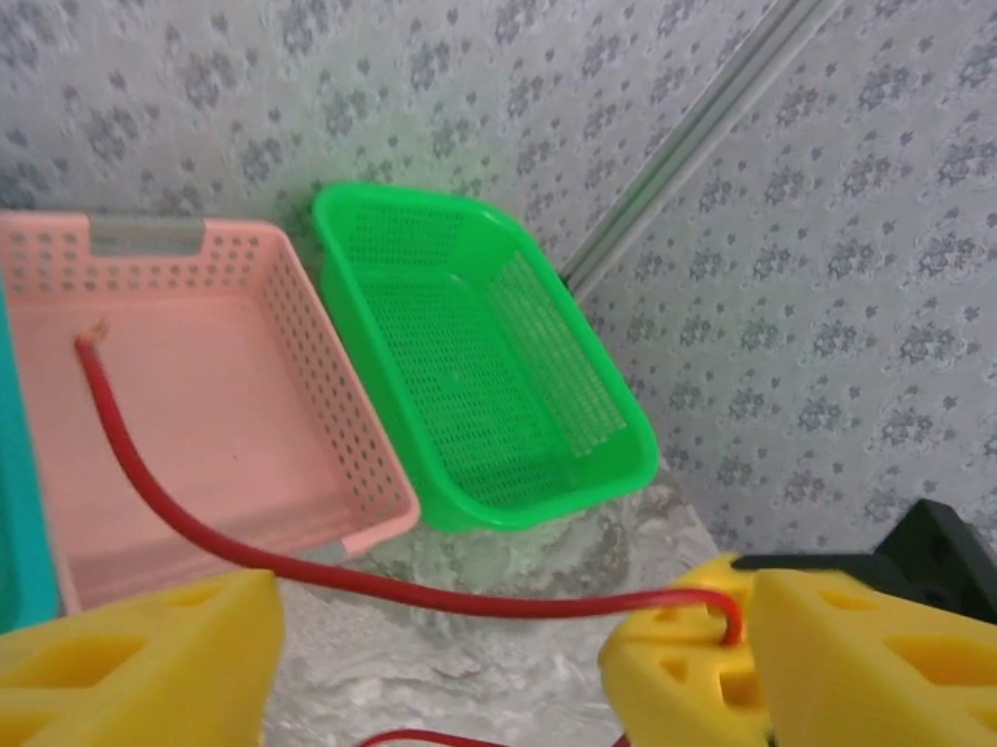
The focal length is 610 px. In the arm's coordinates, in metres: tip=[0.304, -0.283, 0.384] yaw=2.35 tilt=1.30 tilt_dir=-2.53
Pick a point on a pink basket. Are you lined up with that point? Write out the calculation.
Pink basket: pixel (335, 405)
Where the gripper would land if lowered straight down: below the picture
Gap right in the picture ≈ 0.015 m
Gap up in the picture ≈ 0.294 m
Picture right, in the arm's axes = (cos(yaw), sin(yaw)) = (cos(2.35), sin(2.35)) = (-0.703, 0.711)
Picture up, in the arm's axes = (-sin(yaw), cos(yaw)) = (-0.711, -0.703)
Move = gap right × picture right + gap up × picture up = 0.015 × (-0.703, 0.711) + 0.294 × (-0.711, -0.703) = (-0.220, -0.196) m
Target = tip + move = (0.304, -0.283) + (-0.220, -0.196) = (0.084, -0.479) m
Length of the move = √((-0.220)² + (-0.196)²) = 0.295 m
Lined up (within 0.02 m)? 0.295 ≥ 0.02, so no
